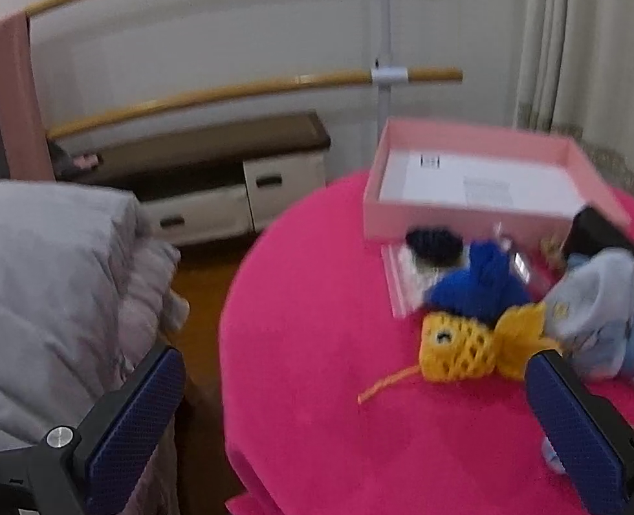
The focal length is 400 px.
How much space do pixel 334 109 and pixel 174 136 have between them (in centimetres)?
82.2

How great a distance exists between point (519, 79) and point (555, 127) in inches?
15.90

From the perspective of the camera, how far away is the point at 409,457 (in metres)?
0.27

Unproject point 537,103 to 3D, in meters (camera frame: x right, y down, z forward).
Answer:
(1.114, -0.762, 1.719)

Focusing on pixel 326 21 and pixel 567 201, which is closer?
pixel 567 201

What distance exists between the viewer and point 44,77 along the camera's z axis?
1563 mm

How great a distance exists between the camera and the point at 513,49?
1.91 m

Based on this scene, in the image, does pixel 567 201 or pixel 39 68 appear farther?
pixel 39 68

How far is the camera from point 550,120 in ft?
5.46

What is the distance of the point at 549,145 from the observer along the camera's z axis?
569 mm

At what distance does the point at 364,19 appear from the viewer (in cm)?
170.3

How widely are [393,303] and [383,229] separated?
0.348 feet

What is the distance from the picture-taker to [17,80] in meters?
1.28

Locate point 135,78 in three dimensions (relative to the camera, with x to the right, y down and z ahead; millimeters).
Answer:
(-909, -846, 1697)

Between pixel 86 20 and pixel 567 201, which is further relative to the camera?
pixel 86 20

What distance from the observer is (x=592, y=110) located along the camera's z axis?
4.461 feet

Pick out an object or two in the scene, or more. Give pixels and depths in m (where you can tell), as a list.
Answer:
- low cabinet (224, 172): 1.753 m
- clear plastic bag (405, 275)
- open pink box (483, 178): 0.570 m

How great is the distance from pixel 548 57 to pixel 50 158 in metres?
2.41
